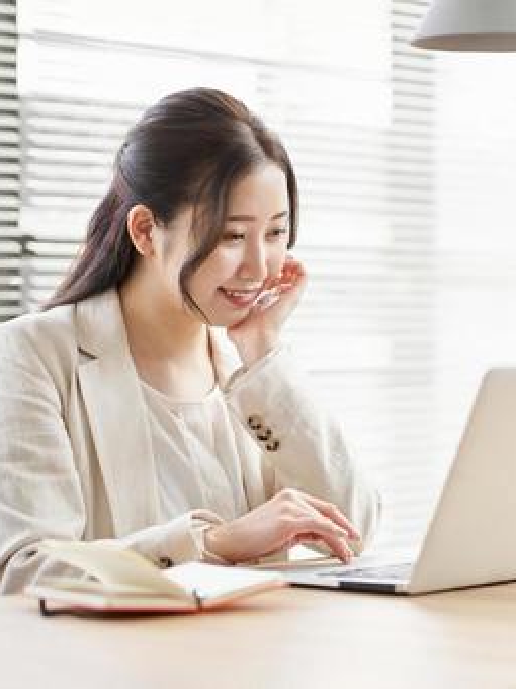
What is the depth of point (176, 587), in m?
2.820
